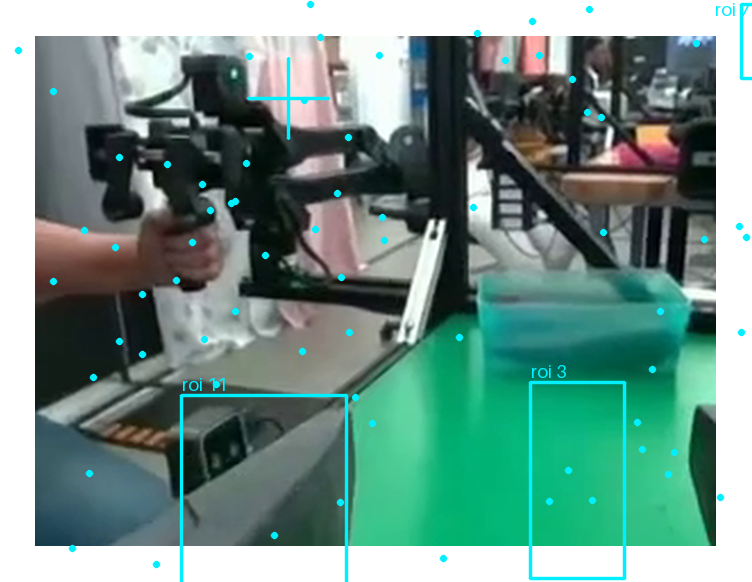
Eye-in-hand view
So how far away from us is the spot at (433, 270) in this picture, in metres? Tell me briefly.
Roughly 0.82 metres.
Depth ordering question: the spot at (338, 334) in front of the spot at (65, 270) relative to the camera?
no
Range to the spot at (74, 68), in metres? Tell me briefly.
Estimated at 2.96 metres.
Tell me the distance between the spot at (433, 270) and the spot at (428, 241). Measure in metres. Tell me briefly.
About 0.04 metres.
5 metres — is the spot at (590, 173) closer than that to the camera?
yes
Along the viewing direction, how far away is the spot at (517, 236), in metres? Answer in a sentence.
That's 2.69 metres.
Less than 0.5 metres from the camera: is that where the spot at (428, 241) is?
no
